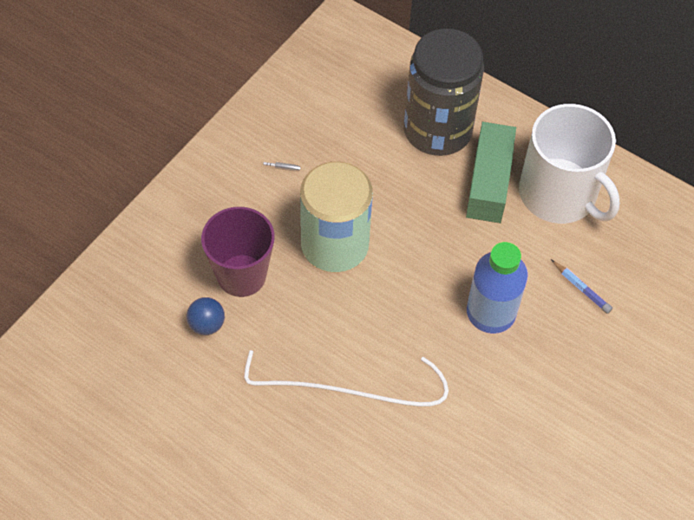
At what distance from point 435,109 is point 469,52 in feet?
0.23

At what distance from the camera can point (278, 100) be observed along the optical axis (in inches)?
57.95

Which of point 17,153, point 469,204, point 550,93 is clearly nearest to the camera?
point 469,204

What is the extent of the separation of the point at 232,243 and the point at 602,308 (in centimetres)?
39.9

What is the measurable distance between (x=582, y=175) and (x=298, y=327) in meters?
0.34

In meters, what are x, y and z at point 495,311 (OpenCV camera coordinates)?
(0.151, 0.052, 1.279)

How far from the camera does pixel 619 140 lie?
1.79 m

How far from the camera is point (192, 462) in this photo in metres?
1.24

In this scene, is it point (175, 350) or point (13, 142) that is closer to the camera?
point (175, 350)

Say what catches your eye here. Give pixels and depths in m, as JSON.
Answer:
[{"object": "can", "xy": [336, 216], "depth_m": 1.261}, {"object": "plug", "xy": [284, 165], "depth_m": 1.415}]

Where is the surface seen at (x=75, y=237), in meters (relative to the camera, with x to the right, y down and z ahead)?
(-0.502, -0.042, 2.320)

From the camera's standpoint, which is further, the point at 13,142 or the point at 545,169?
the point at 13,142

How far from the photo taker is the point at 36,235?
2.32m

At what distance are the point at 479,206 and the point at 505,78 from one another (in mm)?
525

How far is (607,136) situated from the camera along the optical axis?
134.5 cm

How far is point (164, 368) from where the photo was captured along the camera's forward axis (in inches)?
50.88

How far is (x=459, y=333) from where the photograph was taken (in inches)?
52.00

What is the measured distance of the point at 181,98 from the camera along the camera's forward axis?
248.9cm
